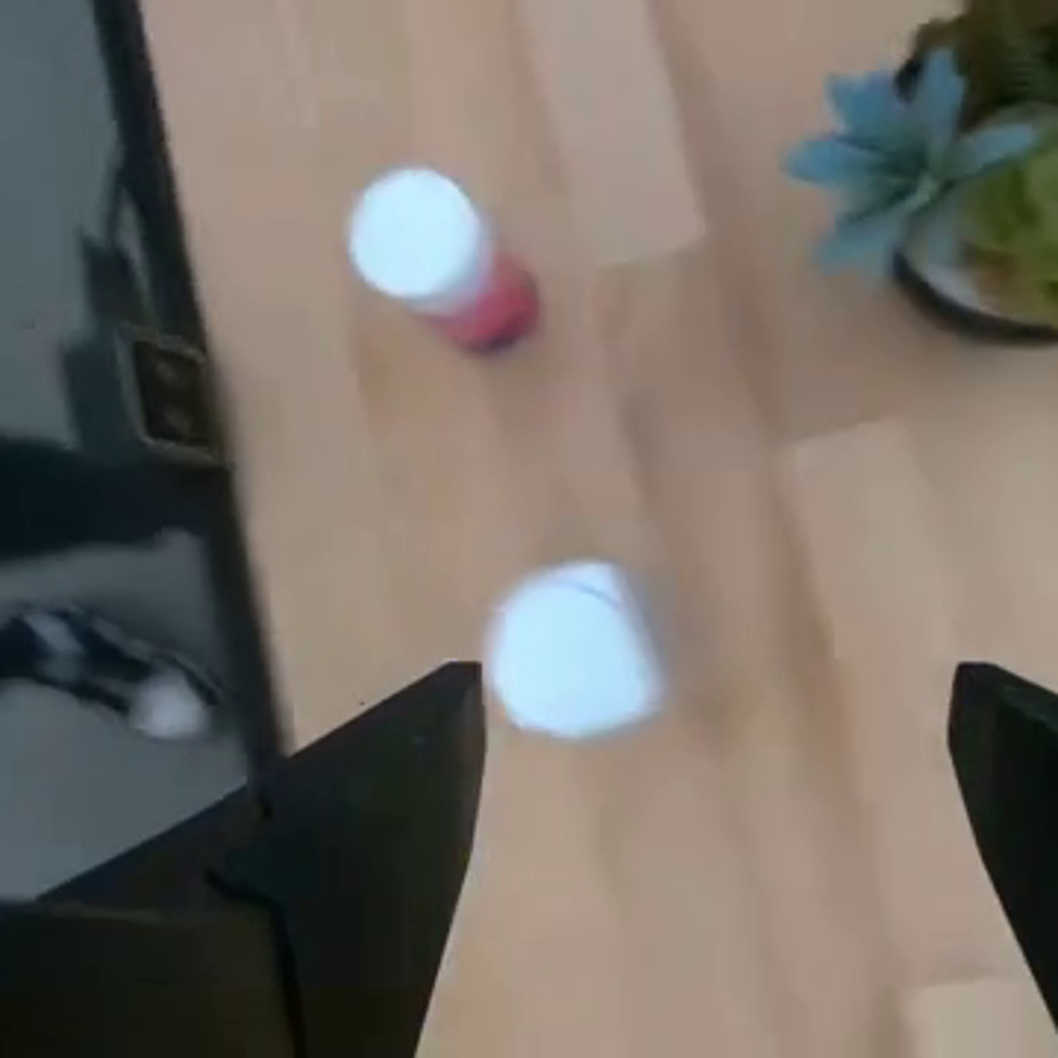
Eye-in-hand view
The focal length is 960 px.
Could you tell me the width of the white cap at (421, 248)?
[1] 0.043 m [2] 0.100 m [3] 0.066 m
[1]
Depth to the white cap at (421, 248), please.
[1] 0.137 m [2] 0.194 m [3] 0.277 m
[3]
